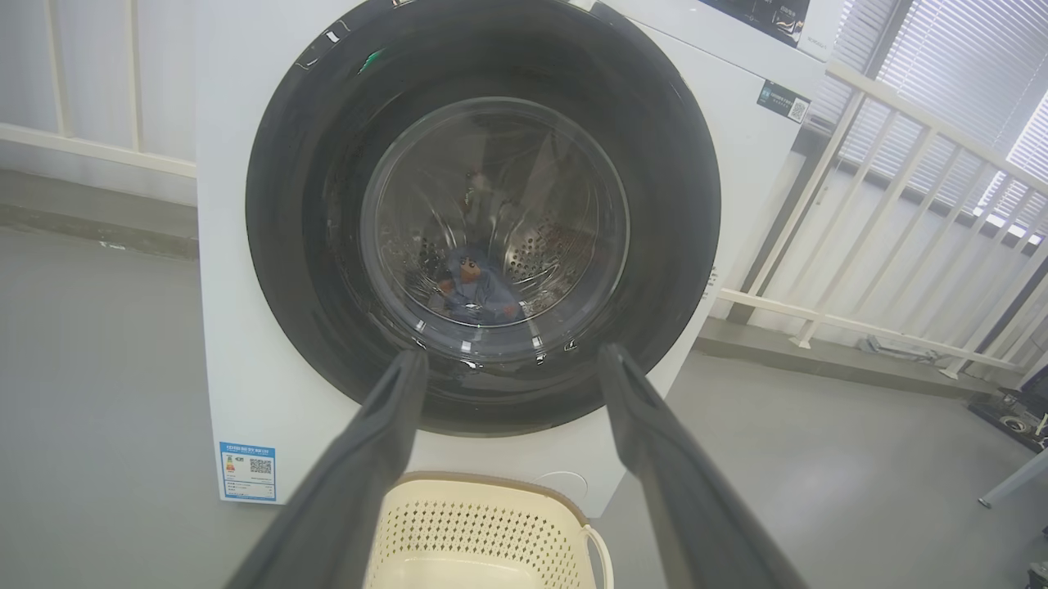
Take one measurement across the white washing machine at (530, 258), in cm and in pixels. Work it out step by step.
Actual size ~ 59.8 cm
Endpoints: (201, 258), (734, 258)
Apparent size = 734 - 201 = 533 px
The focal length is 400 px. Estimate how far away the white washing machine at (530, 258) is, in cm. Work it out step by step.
Distance = focal length * actual size / apparent size = 400 * 59.8 / 533 = 44.9 cm
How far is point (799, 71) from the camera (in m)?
0.409
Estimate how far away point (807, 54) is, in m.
0.403
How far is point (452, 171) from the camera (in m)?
0.419
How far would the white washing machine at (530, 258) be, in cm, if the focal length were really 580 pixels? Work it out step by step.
Distance = focal length * actual size / apparent size = 580 * 59.8 / 533 = 65.1 cm
